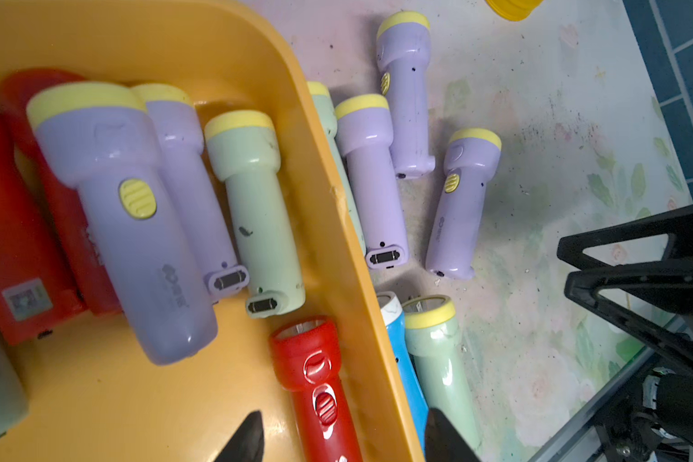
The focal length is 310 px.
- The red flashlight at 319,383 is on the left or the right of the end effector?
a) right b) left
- b
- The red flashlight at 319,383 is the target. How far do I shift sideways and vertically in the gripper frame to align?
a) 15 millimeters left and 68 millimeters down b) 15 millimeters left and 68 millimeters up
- a
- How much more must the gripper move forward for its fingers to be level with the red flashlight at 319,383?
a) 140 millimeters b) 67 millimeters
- b
